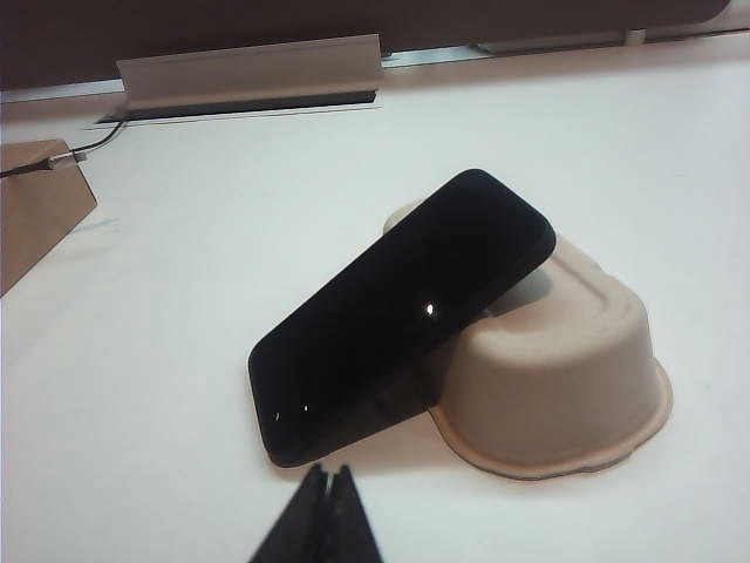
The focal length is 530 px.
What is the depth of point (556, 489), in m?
0.223
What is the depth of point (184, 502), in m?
0.237
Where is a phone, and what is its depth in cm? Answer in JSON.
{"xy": [399, 307], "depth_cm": 24.7}
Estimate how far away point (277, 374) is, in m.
0.268
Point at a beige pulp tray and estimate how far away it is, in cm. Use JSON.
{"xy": [557, 364], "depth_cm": 21.3}
